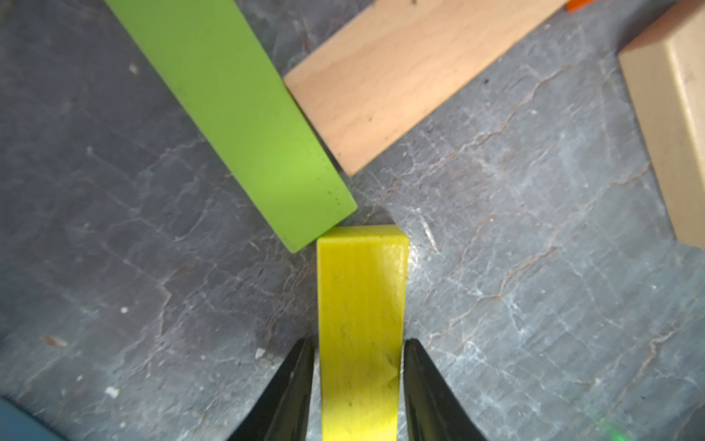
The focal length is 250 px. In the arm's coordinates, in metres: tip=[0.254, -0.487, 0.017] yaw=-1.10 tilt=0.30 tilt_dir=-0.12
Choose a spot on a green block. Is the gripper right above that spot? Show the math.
Green block: at (243, 114)
Going straight down, the gripper lands at: (355, 353)
Offset right in the image ≈ -0.031 m
Offset up in the image ≈ 0.080 m
Image right, in the arm's axes = (cos(yaw), sin(yaw)) = (cos(-1.10), sin(-1.10)) = (0.454, -0.891)
Image up, in the arm's axes = (-sin(yaw), cos(yaw)) = (0.891, 0.454)
Move = offset right * image right + offset up * image up = -0.031 * (0.454, -0.891) + 0.080 * (0.891, 0.454) = (0.057, 0.064) m
Goal = tip + move = (0.254, -0.487) + (0.057, 0.064) = (0.311, -0.423) m
Length of the move = sqrt(0.057^2 + 0.064^2) = 0.086 m
Lined up (within 0.02 m)? 0.086 >= 0.02, so no
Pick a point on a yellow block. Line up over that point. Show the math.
Yellow block: at (360, 305)
Going straight down, the gripper lands at: (355, 353)
Offset right in the image ≈ 0.000 m
Offset up in the image ≈ 0.026 m
Image right, in the arm's axes = (cos(yaw), sin(yaw)) = (cos(-1.10), sin(-1.10)) = (0.454, -0.891)
Image up, in the arm's axes = (-sin(yaw), cos(yaw)) = (0.891, 0.454)
Move = offset right * image right + offset up * image up = 0.000 * (0.454, -0.891) + 0.026 * (0.891, 0.454) = (0.023, 0.012) m
Goal = tip + move = (0.254, -0.487) + (0.023, 0.012) = (0.277, -0.475) m
Length of the move = sqrt(0.023^2 + 0.012^2) = 0.026 m
Lined up before moving (within 0.02 m)? 0.026 >= 0.02, so no
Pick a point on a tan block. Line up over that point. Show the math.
Tan block: at (380, 88)
Going straight down, the gripper lands at: (355, 353)
Offset right in the image ≈ 0.006 m
Offset up in the image ≈ 0.087 m
Image right, in the arm's axes = (cos(yaw), sin(yaw)) = (cos(-1.10), sin(-1.10)) = (0.454, -0.891)
Image up, in the arm's axes = (-sin(yaw), cos(yaw)) = (0.891, 0.454)
Move = offset right * image right + offset up * image up = 0.006 * (0.454, -0.891) + 0.087 * (0.891, 0.454) = (0.080, 0.034) m
Goal = tip + move = (0.254, -0.487) + (0.080, 0.034) = (0.334, -0.453) m
Length of the move = sqrt(0.080^2 + 0.034^2) = 0.087 m
Lined up before moving (within 0.02 m)? 0.087 >= 0.02, so no
